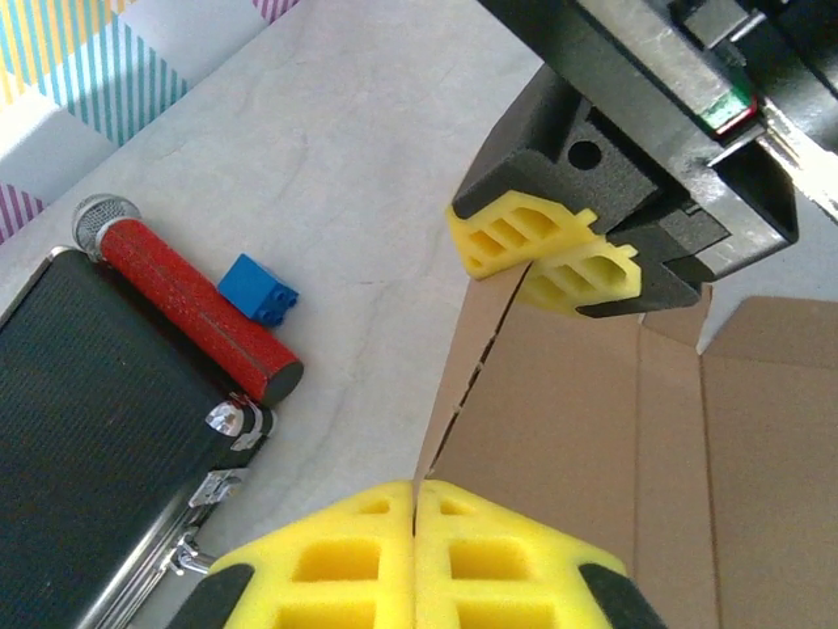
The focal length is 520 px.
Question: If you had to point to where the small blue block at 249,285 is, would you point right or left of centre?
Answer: left

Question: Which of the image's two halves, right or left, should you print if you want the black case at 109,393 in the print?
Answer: left

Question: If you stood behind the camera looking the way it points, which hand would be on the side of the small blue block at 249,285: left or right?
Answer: left

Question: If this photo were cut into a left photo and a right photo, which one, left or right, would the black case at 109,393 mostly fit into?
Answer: left

